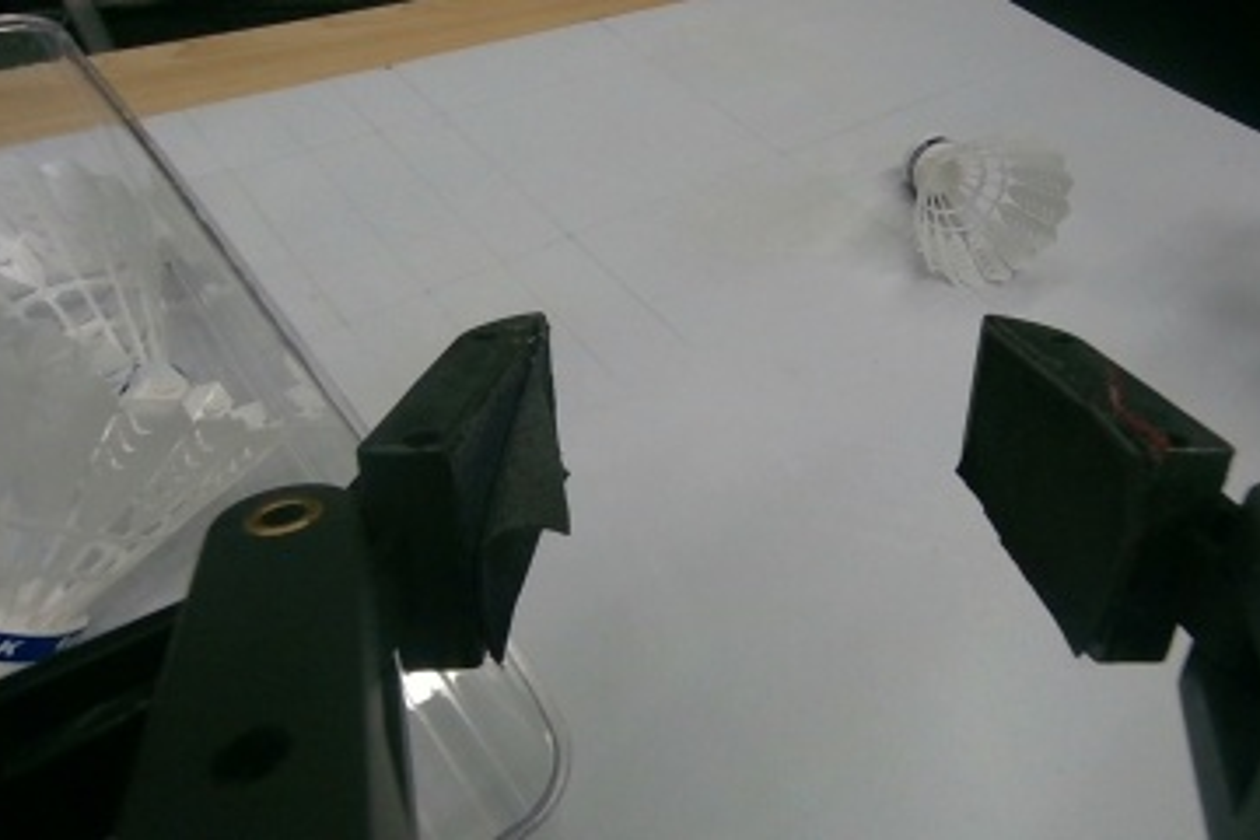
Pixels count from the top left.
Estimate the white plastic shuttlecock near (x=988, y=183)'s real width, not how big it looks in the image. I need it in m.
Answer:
0.059 m
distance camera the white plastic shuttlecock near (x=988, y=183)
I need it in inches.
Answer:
12.5 in
